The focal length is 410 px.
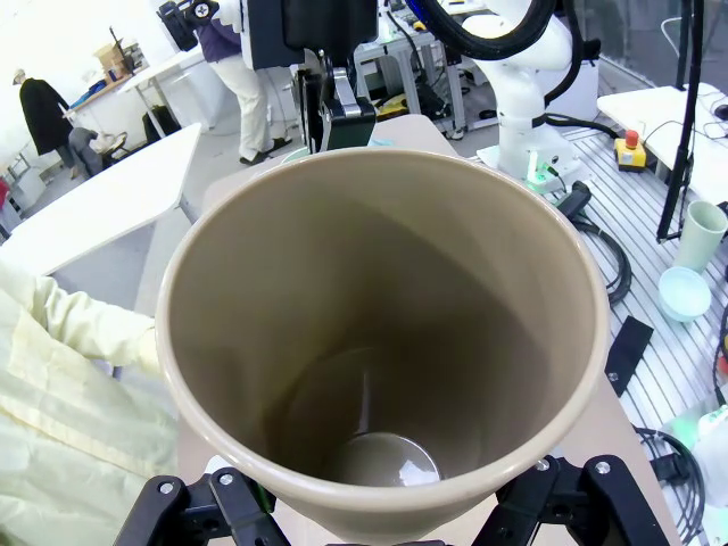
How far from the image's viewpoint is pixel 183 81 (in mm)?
3286

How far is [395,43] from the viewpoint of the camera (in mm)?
2006

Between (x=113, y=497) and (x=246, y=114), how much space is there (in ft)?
8.637

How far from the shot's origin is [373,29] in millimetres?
228

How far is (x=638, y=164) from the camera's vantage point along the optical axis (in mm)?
858

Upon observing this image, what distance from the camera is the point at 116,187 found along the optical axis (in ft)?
4.262

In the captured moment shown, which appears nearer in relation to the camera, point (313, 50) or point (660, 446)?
point (313, 50)

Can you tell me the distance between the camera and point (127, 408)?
513 mm

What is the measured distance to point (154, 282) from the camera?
229.6 centimetres

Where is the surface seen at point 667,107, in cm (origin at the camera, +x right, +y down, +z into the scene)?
(91.4, -51.9, 92.2)

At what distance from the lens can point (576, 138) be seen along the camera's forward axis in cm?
101.8

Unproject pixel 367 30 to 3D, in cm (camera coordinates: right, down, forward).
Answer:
(0.3, -15.6, 22.6)

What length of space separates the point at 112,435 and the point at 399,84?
2.769m

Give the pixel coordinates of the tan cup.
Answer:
(381,342)

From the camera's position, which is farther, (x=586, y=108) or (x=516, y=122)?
(x=586, y=108)

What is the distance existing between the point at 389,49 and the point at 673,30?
259.9cm

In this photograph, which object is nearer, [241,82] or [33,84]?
[241,82]

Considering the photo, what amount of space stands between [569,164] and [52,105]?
5.467 m
